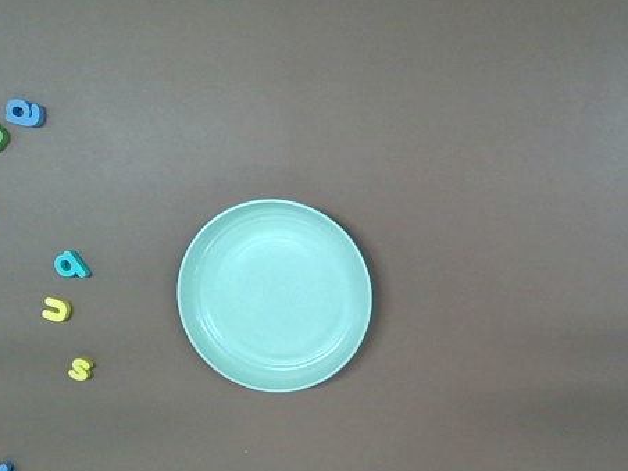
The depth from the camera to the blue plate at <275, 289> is 56.6 cm.
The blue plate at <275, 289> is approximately 19.9 cm in width.
